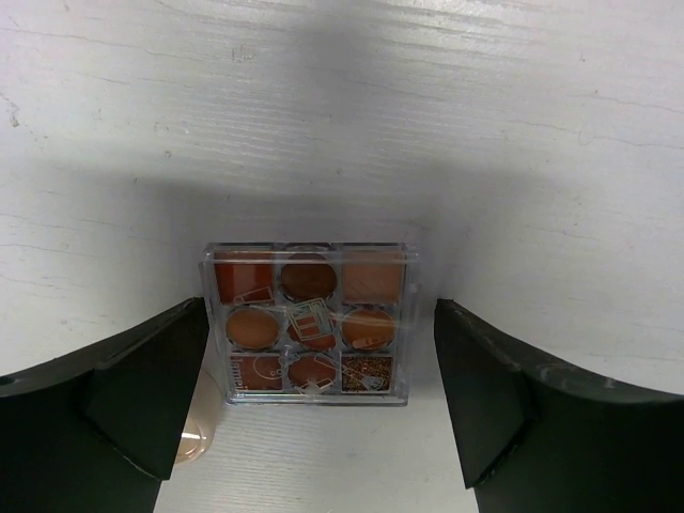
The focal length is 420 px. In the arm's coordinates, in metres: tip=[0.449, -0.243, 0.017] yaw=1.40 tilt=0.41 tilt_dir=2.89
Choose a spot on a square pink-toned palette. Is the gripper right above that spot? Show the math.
Square pink-toned palette: at (308, 324)
Spot straight below the gripper: (319, 307)
Error right in the picture ≈ -0.003 m
Error up in the picture ≈ -0.004 m
Picture right, in the arm's axes = (cos(yaw), sin(yaw)) = (cos(1.40), sin(1.40)) = (0.170, 0.985)
Picture up, in the arm's axes = (-sin(yaw), cos(yaw)) = (-0.985, 0.170)
Move = error right · picture right + error up · picture up = -0.003 · (0.170, 0.985) + (-0.004) · (-0.985, 0.170) = (0.003, -0.004) m
Goal = tip + move = (0.449, -0.243) + (0.003, -0.004) = (0.452, -0.247) m
Length of the move = √(0.003² + (-0.004)²) = 0.005 m
Lined up (within 0.02 m)? 0.005 < 0.02, so yes
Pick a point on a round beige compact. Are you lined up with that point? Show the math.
Round beige compact: at (198, 438)
Spot straight below the gripper: (319, 307)
Error right in the picture ≈ -0.048 m
Error up in the picture ≈ -0.052 m
Picture right, in the arm's axes = (cos(yaw), sin(yaw)) = (cos(1.40), sin(1.40)) = (0.170, 0.985)
Picture up, in the arm's axes = (-sin(yaw), cos(yaw)) = (-0.985, 0.170)
Move = error right · picture right + error up · picture up = -0.048 · (0.170, 0.985) + (-0.052) · (-0.985, 0.170) = (0.043, -0.056) m
Goal = tip + move = (0.449, -0.243) + (0.043, -0.056) = (0.492, -0.299) m
Length of the move = √(0.043² + (-0.056)²) = 0.071 m
Lined up (within 0.02 m)? 0.071 ≥ 0.02, so no
